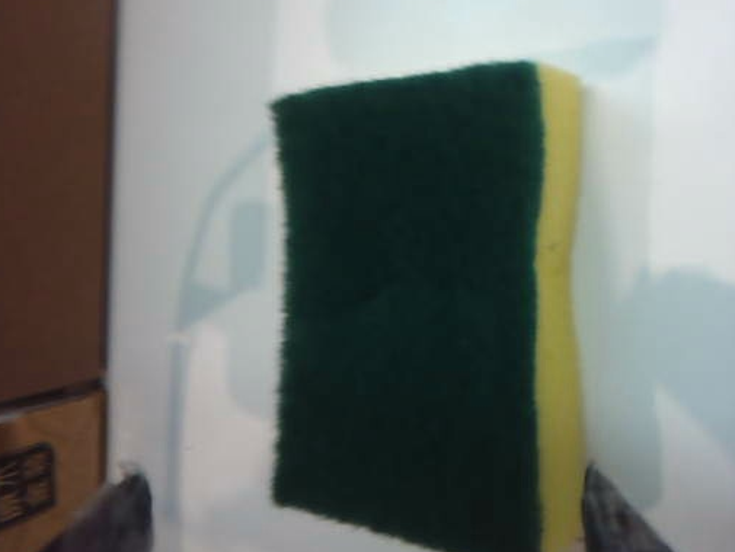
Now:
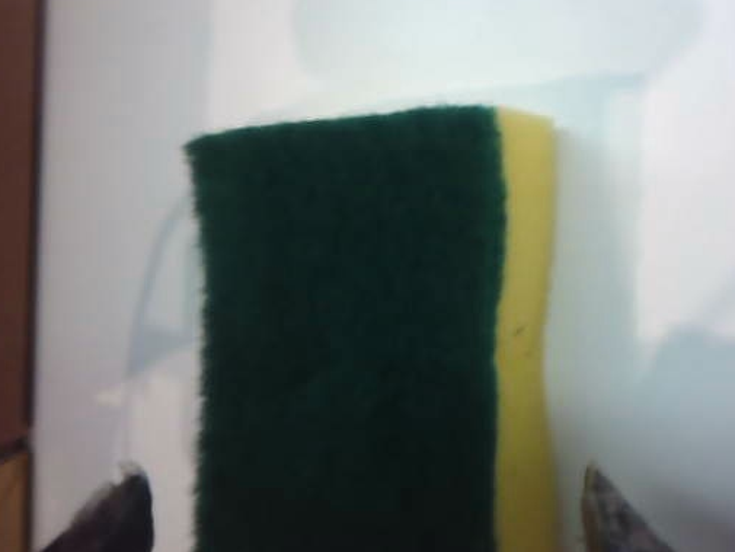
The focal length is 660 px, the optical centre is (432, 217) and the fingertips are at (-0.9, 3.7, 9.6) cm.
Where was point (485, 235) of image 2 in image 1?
[527, 165]
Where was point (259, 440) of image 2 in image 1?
[331, 349]
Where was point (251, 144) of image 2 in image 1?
[328, 101]
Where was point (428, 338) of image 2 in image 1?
[478, 252]
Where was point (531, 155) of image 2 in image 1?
[565, 102]
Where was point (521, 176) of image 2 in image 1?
[557, 119]
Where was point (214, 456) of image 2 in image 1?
[294, 362]
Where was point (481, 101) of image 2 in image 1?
[523, 58]
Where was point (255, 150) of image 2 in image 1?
[331, 106]
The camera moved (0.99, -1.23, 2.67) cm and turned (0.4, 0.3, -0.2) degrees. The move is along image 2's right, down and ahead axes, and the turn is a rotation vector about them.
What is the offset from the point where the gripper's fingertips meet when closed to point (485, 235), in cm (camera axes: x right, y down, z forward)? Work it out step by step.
In image 1: (527, 165)
Lens distortion: small
Without the rotation = (527, 165) rotated by (-0.4, -0.3, 0.2) degrees = (524, 170)
Disparity in y = 170 - 235 = -65 px
Pixels from centre = 170 - 217 = -47 px
Depth = (focal length * move down - pixels from centre * move ahead) / disparity = (660 * (-1.23) - (-47) * 2.67) / (-65) = (-811.8 - (-125.49)) / (-65) = -686.31 / (-65) = 10.6 cm
Right of the camera = (x - centre x) * depth / focal length = (485 - 432) * 10.6 / 660 = 0.9 cm
Down from the camera = (y - centre y) * depth / focal length = (235 - 217) * 10.6 / 660 = 0.3 cm
From the fingertips = (right, down, depth) - fingertips = (0.9, 0.3, 10.6) - (-0.9, 3.7, 9.6) = (1.8, -3.4, 1.0) cm
Would closing now pinch that exact spot? no
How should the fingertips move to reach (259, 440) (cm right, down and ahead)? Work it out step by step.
In image 1: (331, 349)
Lens distortion: small
Without the rotation = (331, 349) rotated by (-0.4, -0.3, 0.2) degrees = (327, 354)
Disparity in y = 354 - 440 = -86 px
Pixels from centre = 354 - 217 = 137 px
Depth = (focal length * move down - pixels from centre * move ahead) / disparity = (660 * (-1.23) - 137 * 2.67) / (-86) = (-811.8 - 365.79) / (-86) = -1177.59 / (-86) = 13.7 cm
Right of the camera = (x - centre x) * depth / focal length = (259 - 432) * 13.7 / 660 = -3.6 cm
Down from the camera = (y - centre y) * depth / focal length = (440 - 217) * 13.7 / 660 = 4.6 cm
From the fingertips = (right, down, depth) - fingertips = (-3.6, 4.6, 13.7) - (-0.9, 3.7, 9.6) = (-2.7, 0.9, 4.1) cm
Would closing now pinch that exact spot? no
